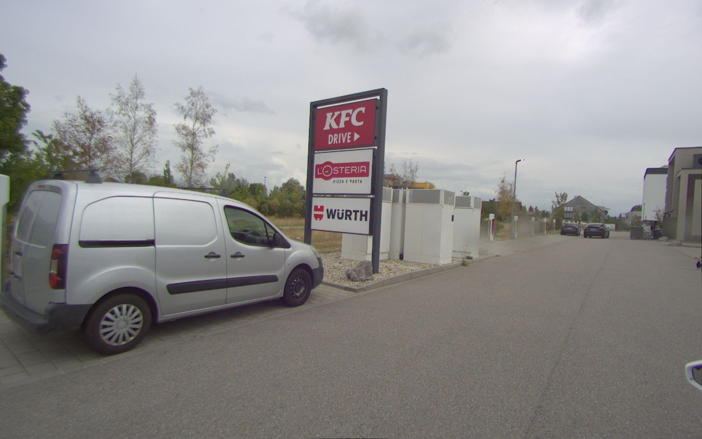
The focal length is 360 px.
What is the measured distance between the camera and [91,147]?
780 inches

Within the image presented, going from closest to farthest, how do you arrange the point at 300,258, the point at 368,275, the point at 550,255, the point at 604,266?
1. the point at 300,258
2. the point at 368,275
3. the point at 604,266
4. the point at 550,255

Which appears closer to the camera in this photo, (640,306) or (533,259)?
(640,306)

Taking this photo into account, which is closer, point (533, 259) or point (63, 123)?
point (533, 259)

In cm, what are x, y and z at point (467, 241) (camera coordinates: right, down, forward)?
(417, 70, 1320)

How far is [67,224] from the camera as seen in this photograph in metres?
3.49

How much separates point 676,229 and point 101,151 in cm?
4889

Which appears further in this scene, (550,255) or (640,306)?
(550,255)

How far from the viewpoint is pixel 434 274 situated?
927 cm

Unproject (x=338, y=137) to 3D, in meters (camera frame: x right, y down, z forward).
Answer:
(-0.40, -2.11, 9.32)

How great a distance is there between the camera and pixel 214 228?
4659 millimetres

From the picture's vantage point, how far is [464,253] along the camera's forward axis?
41.7ft

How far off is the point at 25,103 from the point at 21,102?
0.31ft

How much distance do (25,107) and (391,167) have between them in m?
48.7

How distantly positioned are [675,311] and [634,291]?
187 cm

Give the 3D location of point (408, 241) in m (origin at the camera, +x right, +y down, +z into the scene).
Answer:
(1.77, 0.60, 11.52)

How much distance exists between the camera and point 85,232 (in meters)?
3.58

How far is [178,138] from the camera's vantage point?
24526 mm

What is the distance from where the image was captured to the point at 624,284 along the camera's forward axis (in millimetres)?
8312

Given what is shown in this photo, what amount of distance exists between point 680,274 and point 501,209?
5890 centimetres

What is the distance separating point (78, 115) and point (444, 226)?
19.9 meters

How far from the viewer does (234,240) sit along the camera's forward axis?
4.96m

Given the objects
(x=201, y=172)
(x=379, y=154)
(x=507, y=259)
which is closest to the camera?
(x=379, y=154)
